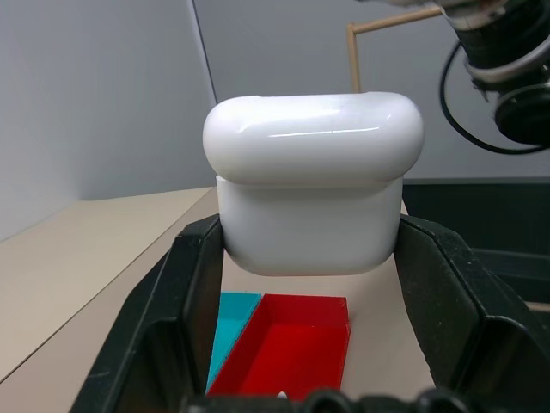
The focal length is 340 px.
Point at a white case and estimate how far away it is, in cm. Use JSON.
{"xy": [314, 185], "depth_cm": 7.8}
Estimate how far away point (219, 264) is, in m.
0.09
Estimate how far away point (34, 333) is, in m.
0.35
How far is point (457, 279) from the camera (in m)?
0.06
